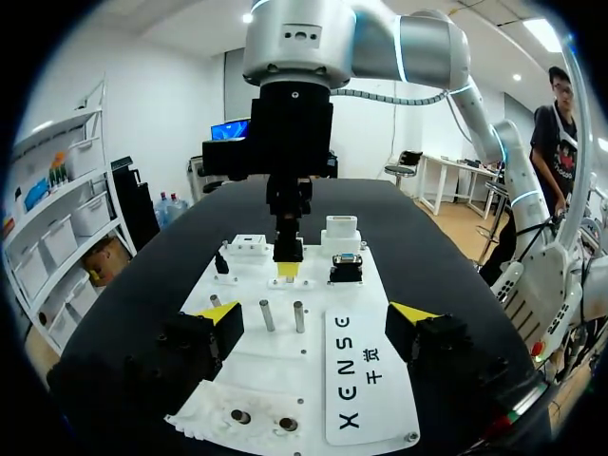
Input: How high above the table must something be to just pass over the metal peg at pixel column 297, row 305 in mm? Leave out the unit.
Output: 50
